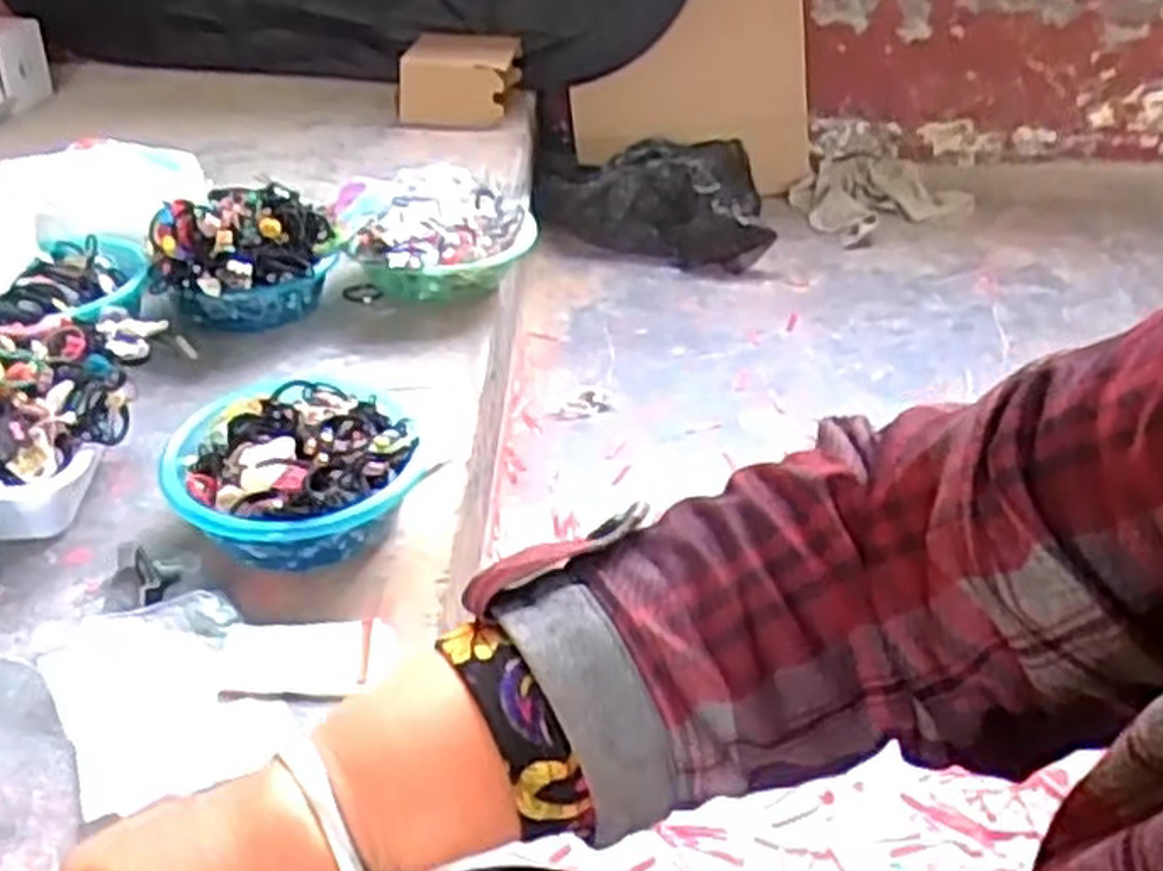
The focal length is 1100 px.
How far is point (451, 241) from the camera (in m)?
1.288
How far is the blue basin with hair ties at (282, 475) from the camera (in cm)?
95.5
